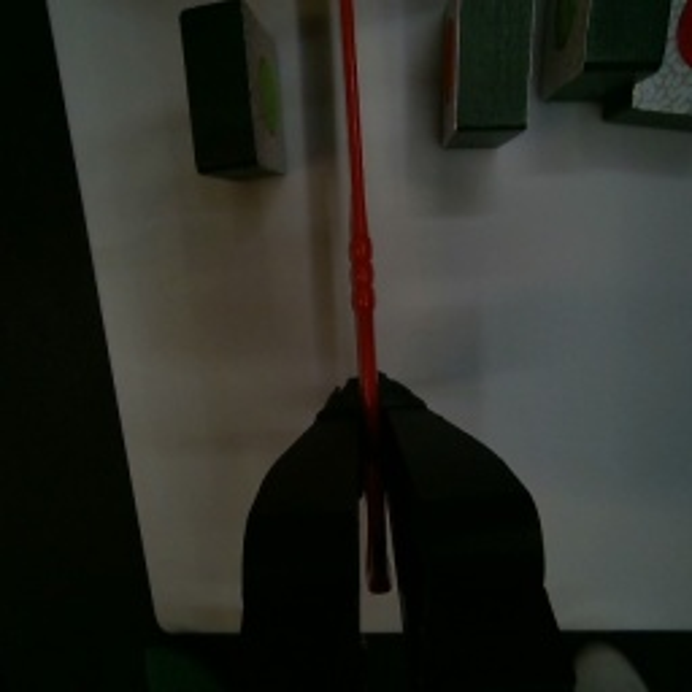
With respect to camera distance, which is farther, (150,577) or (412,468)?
(150,577)

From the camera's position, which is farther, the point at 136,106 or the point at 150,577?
the point at 150,577

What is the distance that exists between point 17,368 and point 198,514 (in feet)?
0.294

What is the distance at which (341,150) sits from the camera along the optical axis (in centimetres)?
14.8

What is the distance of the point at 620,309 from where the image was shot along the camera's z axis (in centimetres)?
14.8

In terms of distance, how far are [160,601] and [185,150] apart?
149 millimetres

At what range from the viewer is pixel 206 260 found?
0.161 metres

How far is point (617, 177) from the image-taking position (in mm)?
141

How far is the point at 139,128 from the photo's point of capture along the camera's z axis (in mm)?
154

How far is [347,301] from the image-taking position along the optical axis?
15.8 cm

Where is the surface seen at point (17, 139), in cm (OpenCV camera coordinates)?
(-12.6, -5.9, 15.9)

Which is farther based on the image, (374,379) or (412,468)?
(374,379)

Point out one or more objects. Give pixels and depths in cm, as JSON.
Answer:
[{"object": "white cutting board", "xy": [539, 352], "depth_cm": 15.4}]

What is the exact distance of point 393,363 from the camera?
0.161 meters

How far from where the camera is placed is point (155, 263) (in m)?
0.162

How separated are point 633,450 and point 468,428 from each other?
61 millimetres

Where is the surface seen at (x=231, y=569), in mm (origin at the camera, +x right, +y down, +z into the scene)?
(-52, 73, 185)

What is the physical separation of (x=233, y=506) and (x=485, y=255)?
4.99 inches
